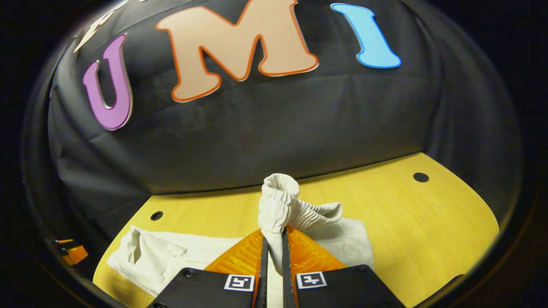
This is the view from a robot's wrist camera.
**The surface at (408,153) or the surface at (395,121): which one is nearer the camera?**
The nearer one is the surface at (395,121).

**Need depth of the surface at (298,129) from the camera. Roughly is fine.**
48 cm or so.

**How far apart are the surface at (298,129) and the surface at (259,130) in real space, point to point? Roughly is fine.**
I get 11 cm.

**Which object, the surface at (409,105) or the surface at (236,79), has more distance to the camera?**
The surface at (409,105).

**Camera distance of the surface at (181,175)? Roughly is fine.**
Its depth is about 55 cm.

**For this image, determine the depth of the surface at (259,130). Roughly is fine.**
48 cm or so.

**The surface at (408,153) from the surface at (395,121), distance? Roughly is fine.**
23 cm

